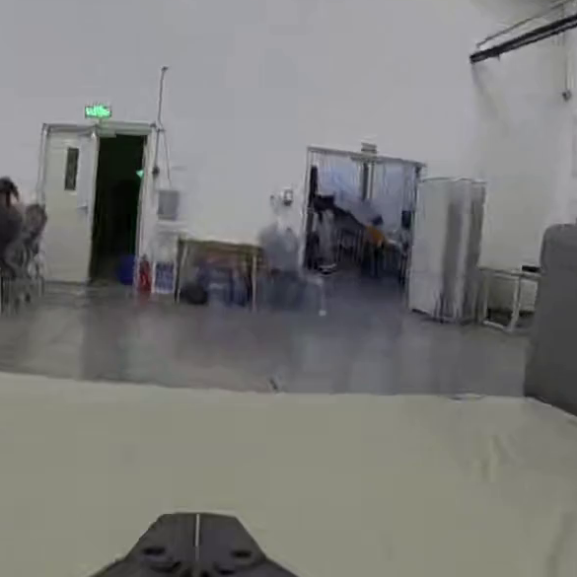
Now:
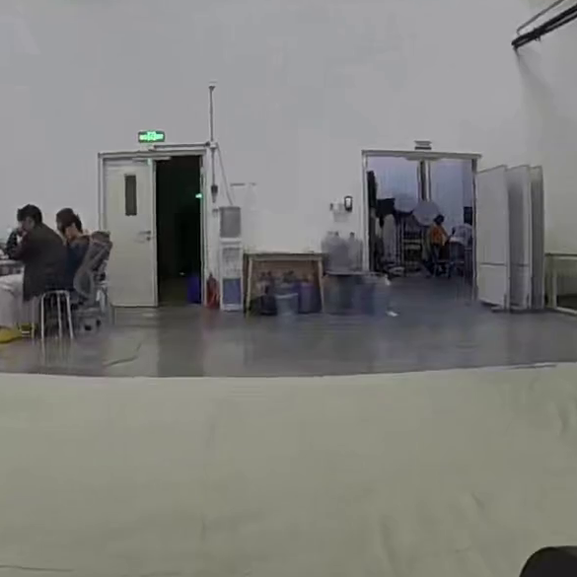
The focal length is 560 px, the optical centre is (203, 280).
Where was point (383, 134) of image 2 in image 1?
[330, 133]
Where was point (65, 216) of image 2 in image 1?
[2, 185]
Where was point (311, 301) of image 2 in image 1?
[242, 293]
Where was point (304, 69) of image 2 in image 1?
[259, 60]
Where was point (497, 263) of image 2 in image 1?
[431, 273]
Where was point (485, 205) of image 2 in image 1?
[425, 215]
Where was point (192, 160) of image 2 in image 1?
[137, 139]
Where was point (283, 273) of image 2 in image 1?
[217, 261]
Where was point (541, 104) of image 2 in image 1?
[491, 119]
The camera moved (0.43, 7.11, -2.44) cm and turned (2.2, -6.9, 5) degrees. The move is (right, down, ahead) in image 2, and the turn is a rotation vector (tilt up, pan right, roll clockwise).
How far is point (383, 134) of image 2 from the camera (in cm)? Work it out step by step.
Same point in image 1: (330, 133)
Lens distortion: too large to triangulate
Estimated depth ≈ 727.7 cm
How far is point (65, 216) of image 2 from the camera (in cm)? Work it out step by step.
Same point in image 1: (2, 185)
Lens distortion: too large to triangulate
Estimated depth ≈ 609.5 cm
